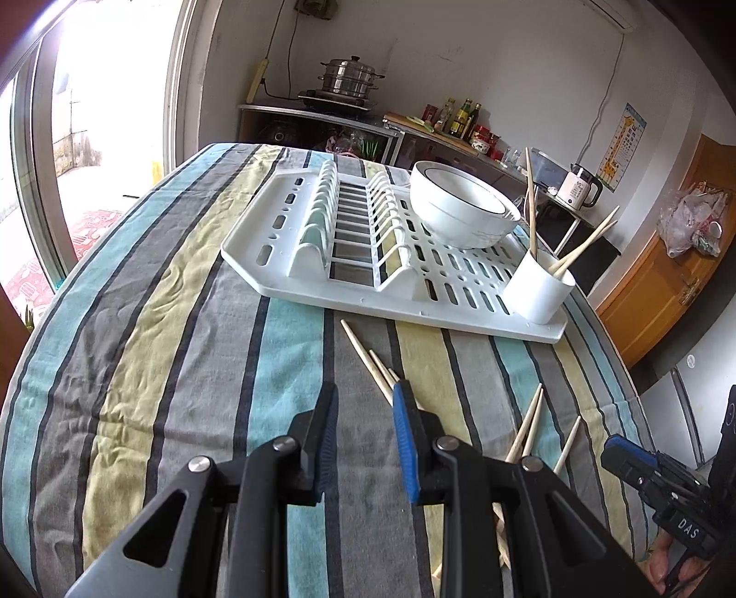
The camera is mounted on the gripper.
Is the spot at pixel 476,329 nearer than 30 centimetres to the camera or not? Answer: yes
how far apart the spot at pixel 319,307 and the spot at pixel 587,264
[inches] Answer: 82.0 inches
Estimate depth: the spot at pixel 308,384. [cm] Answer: 17.7 centimetres
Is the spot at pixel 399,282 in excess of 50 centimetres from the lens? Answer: no
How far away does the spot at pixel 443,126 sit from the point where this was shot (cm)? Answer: 126.7 centimetres
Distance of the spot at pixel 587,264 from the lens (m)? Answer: 1.501 metres
